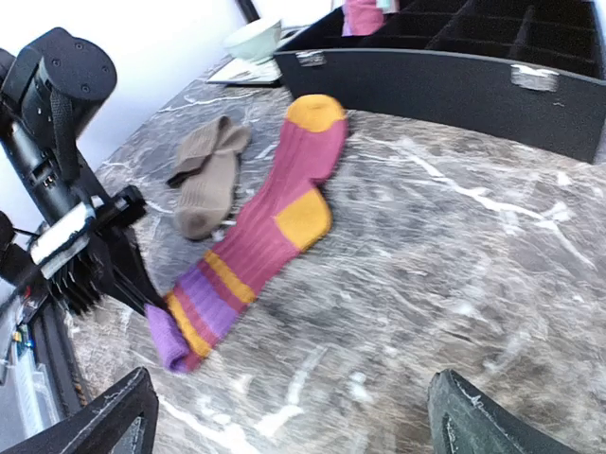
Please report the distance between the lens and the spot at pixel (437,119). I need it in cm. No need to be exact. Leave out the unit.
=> 28
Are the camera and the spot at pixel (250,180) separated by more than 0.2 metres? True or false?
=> true
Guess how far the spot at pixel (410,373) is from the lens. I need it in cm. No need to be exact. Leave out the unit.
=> 17
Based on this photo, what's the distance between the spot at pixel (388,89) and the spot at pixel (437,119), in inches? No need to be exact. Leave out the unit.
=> 2
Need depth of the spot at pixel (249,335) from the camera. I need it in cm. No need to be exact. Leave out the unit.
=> 22
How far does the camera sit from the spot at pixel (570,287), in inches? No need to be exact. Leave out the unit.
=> 6
